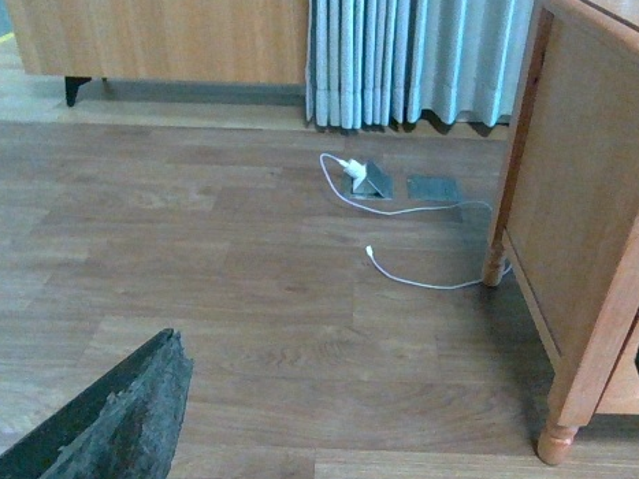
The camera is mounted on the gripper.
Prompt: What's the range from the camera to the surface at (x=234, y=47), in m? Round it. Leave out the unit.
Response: 1.59

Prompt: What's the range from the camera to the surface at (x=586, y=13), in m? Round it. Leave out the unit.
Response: 0.53

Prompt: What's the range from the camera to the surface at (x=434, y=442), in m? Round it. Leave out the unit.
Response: 0.71

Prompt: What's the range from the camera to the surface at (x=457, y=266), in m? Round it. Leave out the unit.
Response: 1.04

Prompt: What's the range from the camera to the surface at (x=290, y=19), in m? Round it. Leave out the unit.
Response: 1.53

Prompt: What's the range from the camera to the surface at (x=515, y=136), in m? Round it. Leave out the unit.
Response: 0.81

